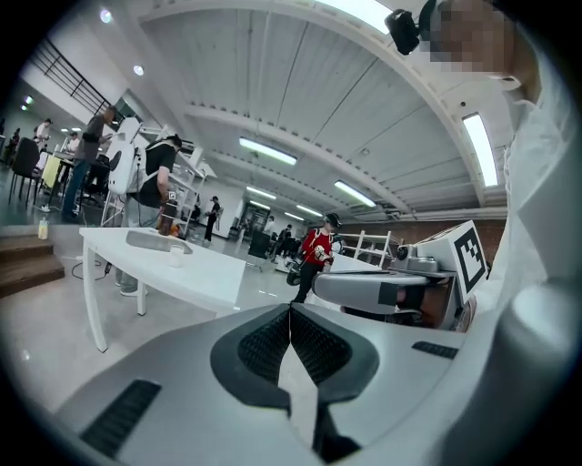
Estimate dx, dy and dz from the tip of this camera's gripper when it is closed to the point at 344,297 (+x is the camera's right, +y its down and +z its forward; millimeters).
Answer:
(42, 6, 9)

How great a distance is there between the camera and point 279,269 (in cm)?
418.3

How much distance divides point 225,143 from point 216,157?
31.68 inches

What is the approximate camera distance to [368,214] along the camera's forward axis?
4070 mm

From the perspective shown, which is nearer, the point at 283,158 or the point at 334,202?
the point at 283,158

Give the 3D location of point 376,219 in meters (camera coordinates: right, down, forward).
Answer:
(2.884, -0.503, 4.228)

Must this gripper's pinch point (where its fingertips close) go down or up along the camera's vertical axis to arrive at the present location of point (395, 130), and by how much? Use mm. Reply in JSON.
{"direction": "up", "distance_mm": 1511}

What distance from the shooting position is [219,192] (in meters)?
5.064

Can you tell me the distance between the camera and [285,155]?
95.87 inches

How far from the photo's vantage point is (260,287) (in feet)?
8.451

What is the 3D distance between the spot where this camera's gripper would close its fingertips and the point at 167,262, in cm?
64.1

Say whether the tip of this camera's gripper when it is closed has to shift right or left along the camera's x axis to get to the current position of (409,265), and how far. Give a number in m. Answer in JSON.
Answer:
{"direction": "right", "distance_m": 0.141}

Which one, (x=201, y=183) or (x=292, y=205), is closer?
(x=201, y=183)

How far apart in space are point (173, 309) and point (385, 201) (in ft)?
15.728

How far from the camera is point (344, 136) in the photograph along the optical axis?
1.930 meters

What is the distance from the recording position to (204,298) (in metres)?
0.388

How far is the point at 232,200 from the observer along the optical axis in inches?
203.86

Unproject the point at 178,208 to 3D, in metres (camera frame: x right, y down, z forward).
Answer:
(-2.769, -0.638, 2.836)

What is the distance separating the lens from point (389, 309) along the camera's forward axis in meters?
0.100

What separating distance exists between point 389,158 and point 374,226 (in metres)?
2.785

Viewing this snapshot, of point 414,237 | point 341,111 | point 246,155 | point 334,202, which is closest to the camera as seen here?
point 341,111

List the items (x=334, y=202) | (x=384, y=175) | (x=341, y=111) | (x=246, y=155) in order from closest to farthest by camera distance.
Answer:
(x=341, y=111)
(x=384, y=175)
(x=246, y=155)
(x=334, y=202)

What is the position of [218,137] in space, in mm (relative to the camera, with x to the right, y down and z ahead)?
(-1857, -2498, 2892)

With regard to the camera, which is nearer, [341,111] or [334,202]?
[341,111]

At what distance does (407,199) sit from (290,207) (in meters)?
3.803

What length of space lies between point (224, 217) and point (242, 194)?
1.210m

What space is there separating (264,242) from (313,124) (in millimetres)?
2900
